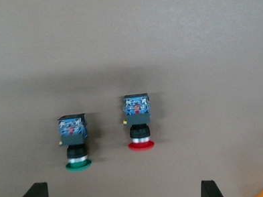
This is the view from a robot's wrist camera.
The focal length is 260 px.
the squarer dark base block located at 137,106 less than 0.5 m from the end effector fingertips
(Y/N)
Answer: Y.
